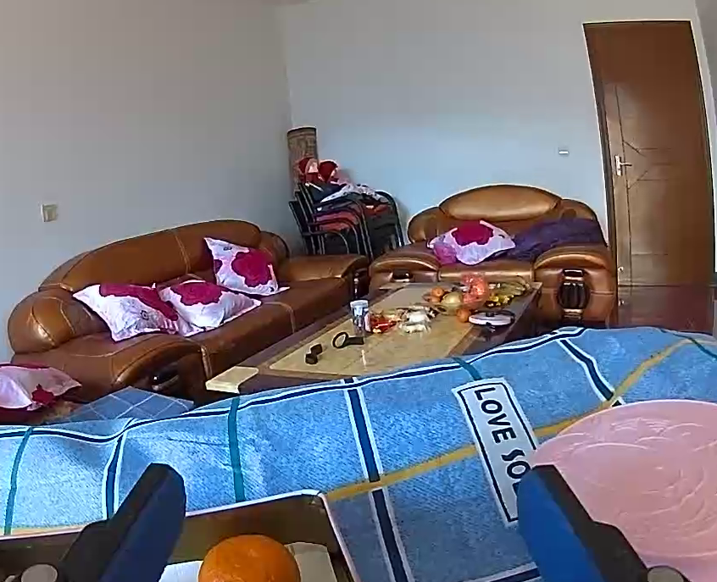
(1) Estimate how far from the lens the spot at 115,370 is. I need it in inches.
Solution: 69.7 in
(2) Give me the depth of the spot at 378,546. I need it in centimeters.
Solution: 24.7 cm
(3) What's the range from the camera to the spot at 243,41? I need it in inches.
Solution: 153.8 in
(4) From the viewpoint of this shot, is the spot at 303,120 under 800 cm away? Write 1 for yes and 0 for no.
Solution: 1
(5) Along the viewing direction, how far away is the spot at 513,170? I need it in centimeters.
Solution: 389.2 cm
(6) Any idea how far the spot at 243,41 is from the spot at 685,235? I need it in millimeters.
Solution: 3866 mm
